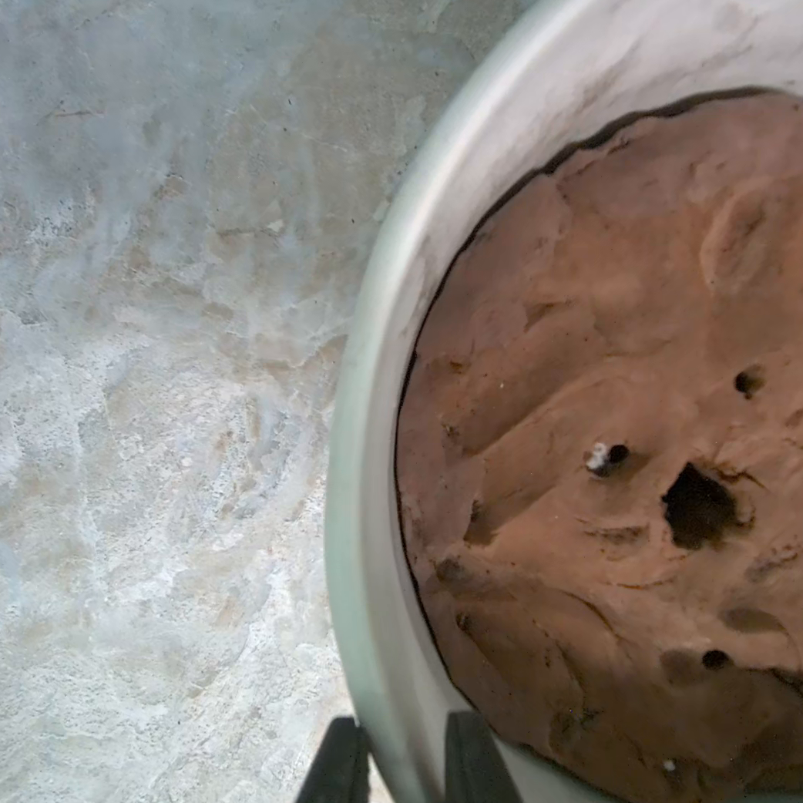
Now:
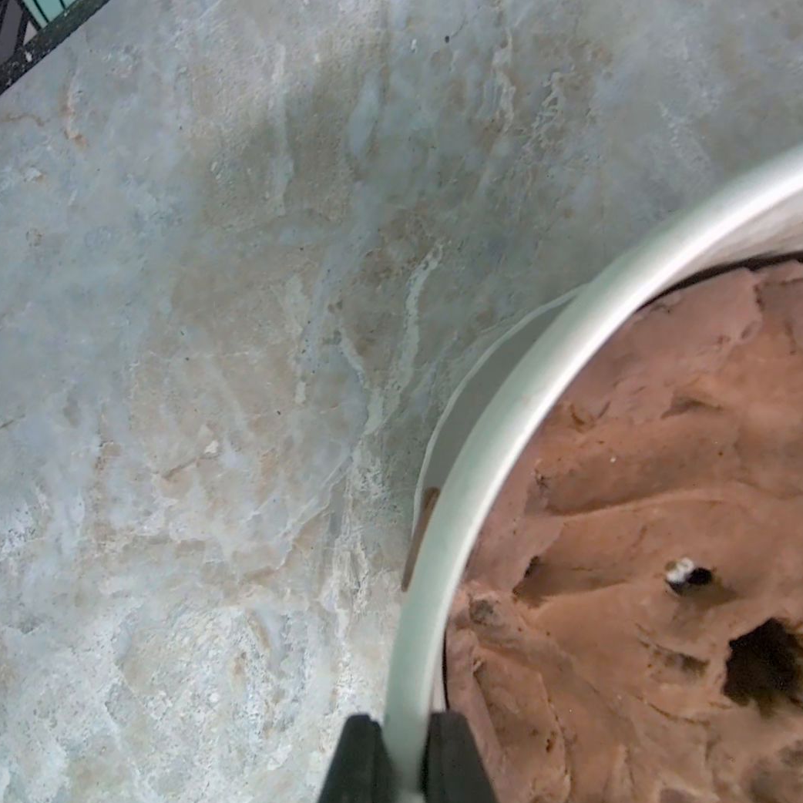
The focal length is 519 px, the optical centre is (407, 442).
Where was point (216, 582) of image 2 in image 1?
[230, 356]
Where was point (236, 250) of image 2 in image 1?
[374, 45]
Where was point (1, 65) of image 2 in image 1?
out of view
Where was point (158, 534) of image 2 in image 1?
[191, 285]
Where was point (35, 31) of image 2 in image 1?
out of view
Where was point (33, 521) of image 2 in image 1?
[73, 219]
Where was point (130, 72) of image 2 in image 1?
out of view
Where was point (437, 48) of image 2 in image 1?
out of view
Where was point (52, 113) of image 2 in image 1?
out of view
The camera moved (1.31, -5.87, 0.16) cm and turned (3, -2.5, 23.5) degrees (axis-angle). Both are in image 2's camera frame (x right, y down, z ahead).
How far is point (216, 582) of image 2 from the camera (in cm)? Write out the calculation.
In image 1: (230, 356)
Lens distortion: small, but non-square pixels can throw off triangulation
Depth by eye ≈ 26.7 cm
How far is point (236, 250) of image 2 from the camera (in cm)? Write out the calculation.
In image 1: (374, 45)
Lens distortion: small, but non-square pixels can throw off triangulation
Depth by eye ≈ 26.3 cm
